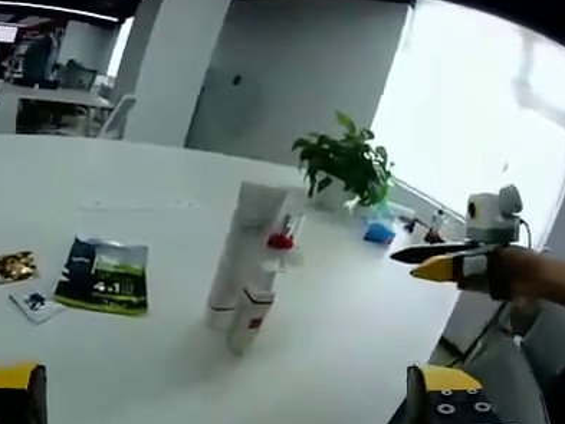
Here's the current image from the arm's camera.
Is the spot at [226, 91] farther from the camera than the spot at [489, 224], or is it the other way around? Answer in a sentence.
It would be the spot at [226, 91].
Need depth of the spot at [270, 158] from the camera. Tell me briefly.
Estimated at 3.27 m.
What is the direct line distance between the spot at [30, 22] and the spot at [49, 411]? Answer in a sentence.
My estimate is 6.51 m.
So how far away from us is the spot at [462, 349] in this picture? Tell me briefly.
Roughly 2.06 m from the viewpoint.
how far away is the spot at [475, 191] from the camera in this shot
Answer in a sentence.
I'd estimate 2.10 m.
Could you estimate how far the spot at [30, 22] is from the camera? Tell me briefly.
Estimated at 3.32 m.
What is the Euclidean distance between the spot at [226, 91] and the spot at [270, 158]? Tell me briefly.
1.19 m
